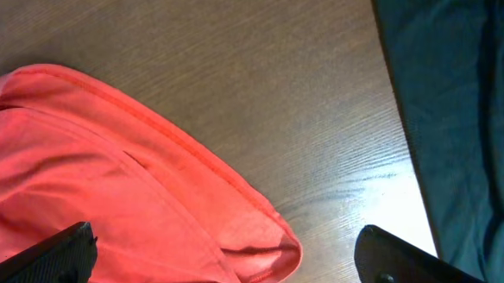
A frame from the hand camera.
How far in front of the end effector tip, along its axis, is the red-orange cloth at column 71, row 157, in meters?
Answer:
0.18 meters.
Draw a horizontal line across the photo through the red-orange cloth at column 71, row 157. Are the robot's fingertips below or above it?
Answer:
Below.
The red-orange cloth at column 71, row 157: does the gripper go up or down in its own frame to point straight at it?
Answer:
Down.
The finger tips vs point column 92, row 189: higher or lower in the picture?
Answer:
Lower.
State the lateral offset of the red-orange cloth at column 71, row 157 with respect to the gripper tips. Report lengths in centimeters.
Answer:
16 centimeters to the left.
